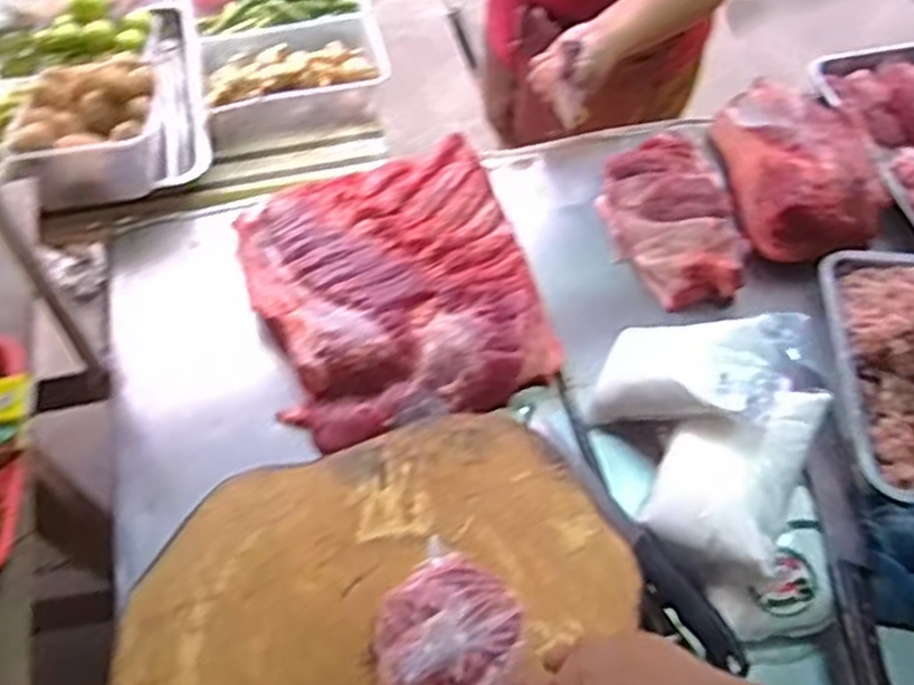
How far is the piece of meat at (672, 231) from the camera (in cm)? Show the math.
Endpoints: (642, 140), (726, 303)
Real span ≈ 22.7 cm
Span in pixels = √((726 − 642)² + (303 − 140)²) = 183 px
Focal length ≈ 840 px
Distance = focal length × real span / span in pixels = 840 × 22.7 / 183 = 104.2 cm
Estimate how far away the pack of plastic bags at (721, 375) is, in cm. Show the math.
Endpoints: (589, 402), (825, 377)
Real span ≈ 23.6 cm
Span in pixels = √((825 − 589)² + (402 − 377)²) = 237 px
Distance = focal length × real span / span in pixels = 840 × 23.6 / 237 = 83.6 cm
